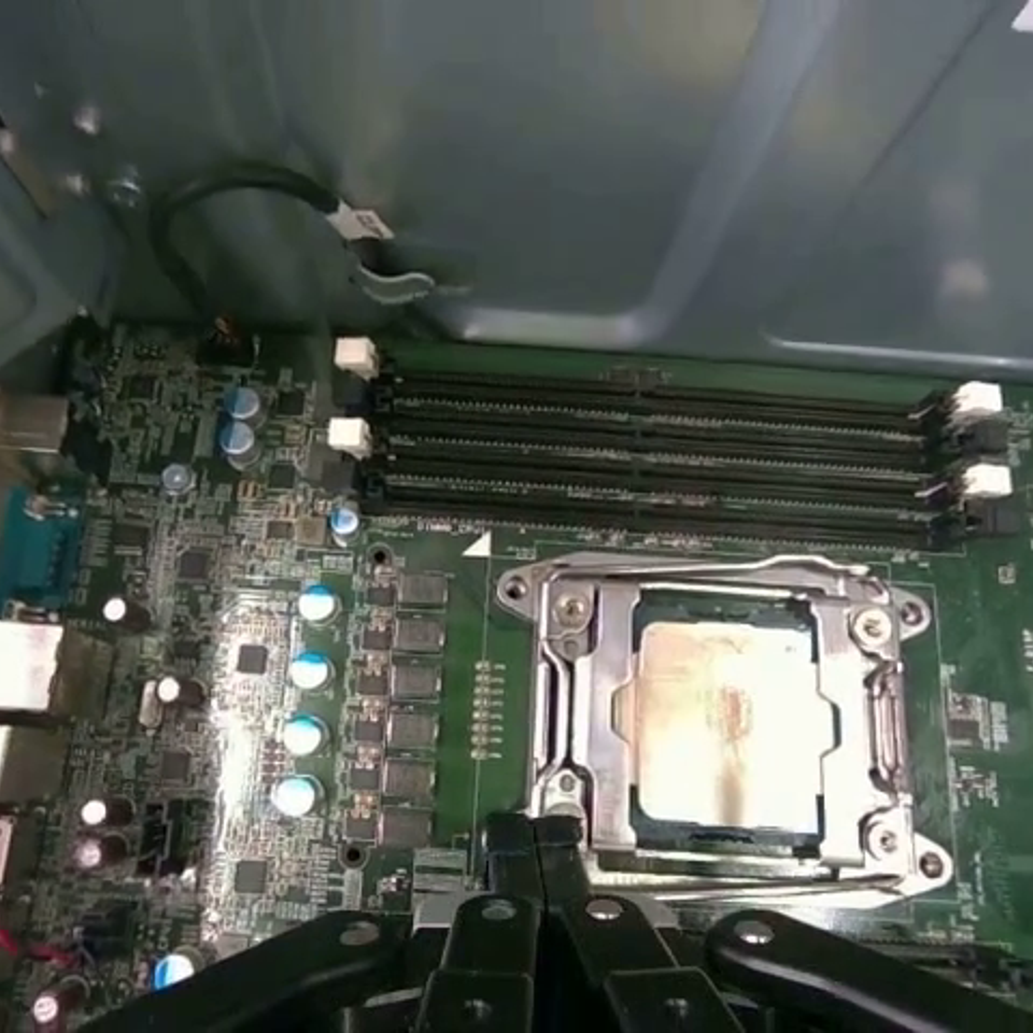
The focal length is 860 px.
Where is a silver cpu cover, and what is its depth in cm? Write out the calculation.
Pixel: (724, 737)
Edge pixels: (535, 728), (905, 732)
Span in pixels = sqrt((905 - 535)^2 + (732 - 728)^2) = 370 px
True span ≈ 8.2 cm
Distance = focal length * true span / span in pixels = 860 * 8.2 / 370 = 19.1 cm
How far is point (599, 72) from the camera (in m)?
0.137
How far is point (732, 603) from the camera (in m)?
0.199
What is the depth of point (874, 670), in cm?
19.3
